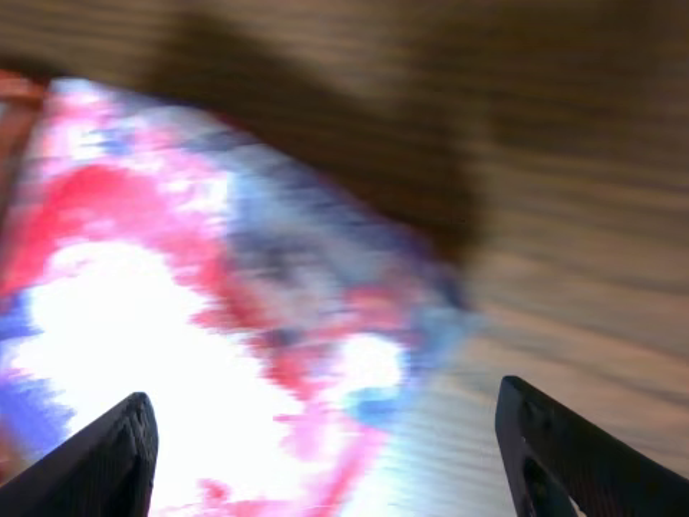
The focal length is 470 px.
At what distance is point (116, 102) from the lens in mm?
121

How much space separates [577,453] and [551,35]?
131 millimetres

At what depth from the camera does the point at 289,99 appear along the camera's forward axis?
16.8 centimetres

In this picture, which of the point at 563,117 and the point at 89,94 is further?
the point at 563,117

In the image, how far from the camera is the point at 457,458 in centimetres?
17.7

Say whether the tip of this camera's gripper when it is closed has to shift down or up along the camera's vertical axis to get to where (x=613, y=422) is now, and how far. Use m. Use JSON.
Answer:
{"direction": "down", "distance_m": 0.022}

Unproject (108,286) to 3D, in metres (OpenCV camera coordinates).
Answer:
(-0.064, 0.008, 0.123)

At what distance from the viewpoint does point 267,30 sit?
0.542ft

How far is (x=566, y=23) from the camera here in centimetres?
14.9

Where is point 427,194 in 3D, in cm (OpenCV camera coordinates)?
(2.8, -2.2, 16.5)

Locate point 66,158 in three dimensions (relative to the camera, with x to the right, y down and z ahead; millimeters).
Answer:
(-78, -28, 125)

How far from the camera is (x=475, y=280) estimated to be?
16.6 cm

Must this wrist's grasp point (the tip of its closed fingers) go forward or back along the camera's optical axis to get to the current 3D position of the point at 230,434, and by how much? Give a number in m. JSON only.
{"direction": "forward", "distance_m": 0.021}

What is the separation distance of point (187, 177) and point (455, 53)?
9.8cm

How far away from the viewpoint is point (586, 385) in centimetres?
16.5

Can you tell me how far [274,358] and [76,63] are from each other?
153mm

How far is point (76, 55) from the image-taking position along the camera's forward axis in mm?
179

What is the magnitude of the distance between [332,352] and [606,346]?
106 millimetres

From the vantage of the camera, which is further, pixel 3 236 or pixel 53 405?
pixel 3 236

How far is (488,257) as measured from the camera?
0.539ft

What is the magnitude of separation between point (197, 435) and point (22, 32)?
180 mm

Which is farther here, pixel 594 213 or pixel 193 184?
pixel 594 213

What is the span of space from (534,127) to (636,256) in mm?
53

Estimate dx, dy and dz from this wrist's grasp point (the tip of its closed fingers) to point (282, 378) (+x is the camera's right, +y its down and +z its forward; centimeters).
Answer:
(-0.9, -0.5, 1.7)

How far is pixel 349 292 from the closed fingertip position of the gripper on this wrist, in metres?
0.031
